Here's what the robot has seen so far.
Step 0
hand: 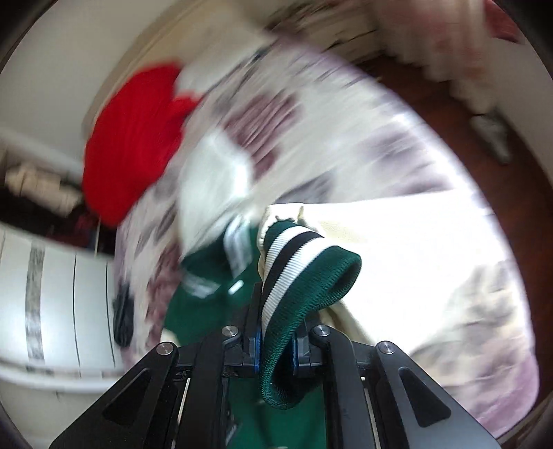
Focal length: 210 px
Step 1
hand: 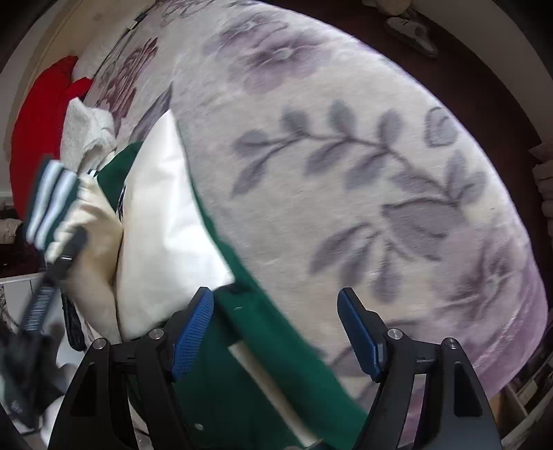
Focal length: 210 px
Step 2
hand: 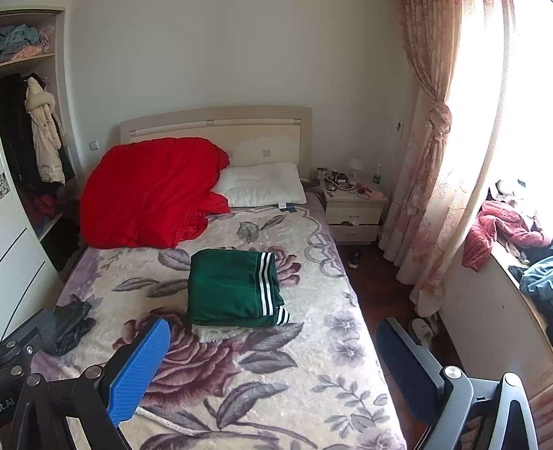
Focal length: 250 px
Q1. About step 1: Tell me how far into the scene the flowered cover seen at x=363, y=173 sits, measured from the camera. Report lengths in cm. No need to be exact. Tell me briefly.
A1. Looks like 19 cm.

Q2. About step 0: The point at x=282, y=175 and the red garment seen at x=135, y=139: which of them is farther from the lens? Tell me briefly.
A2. the red garment seen at x=135, y=139

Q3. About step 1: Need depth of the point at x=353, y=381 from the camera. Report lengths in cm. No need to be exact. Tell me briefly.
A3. 19 cm from the camera.

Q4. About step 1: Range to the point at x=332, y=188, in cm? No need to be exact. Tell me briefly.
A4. 20 cm, roughly.

